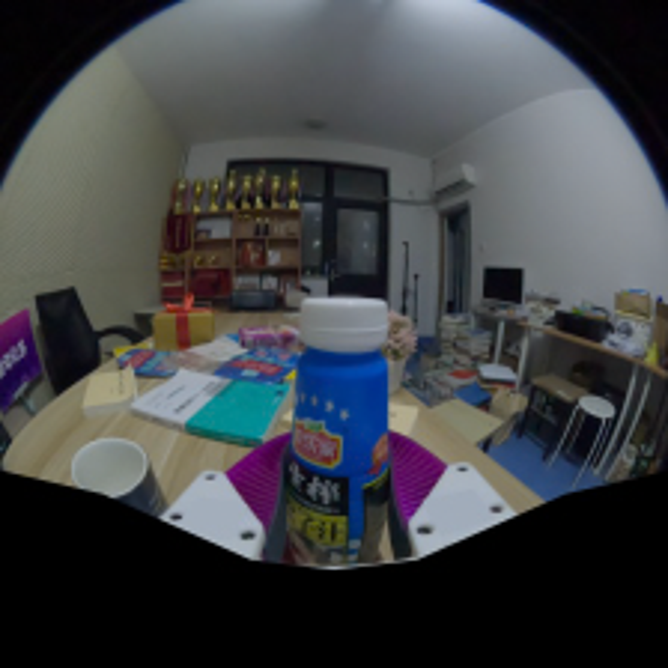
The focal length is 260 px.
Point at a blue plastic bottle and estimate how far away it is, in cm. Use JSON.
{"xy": [341, 418], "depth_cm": 10.0}
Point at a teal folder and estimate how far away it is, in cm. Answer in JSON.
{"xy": [240, 407], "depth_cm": 40.5}
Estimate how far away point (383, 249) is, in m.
3.636
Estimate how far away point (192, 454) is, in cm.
28.5
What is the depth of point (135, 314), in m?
2.172
